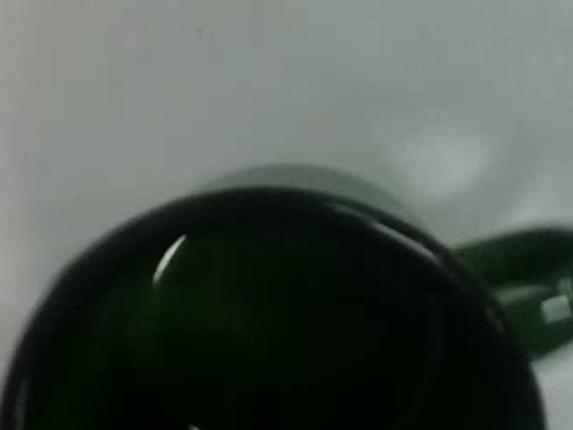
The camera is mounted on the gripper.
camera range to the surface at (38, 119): 24.6 centimetres.
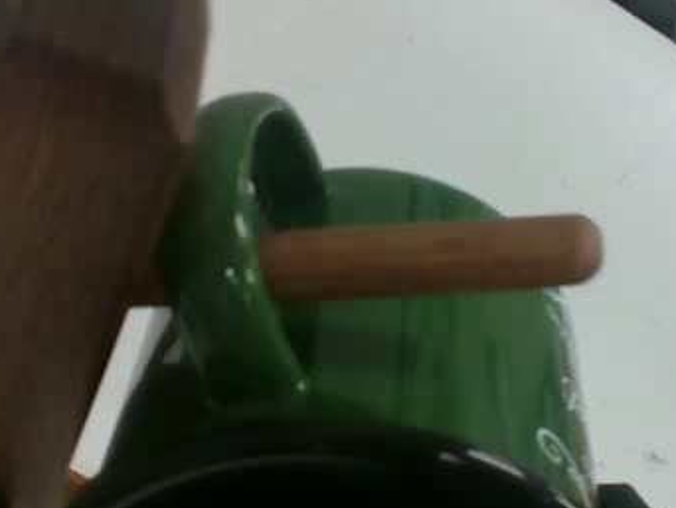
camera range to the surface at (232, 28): 54.8 centimetres.
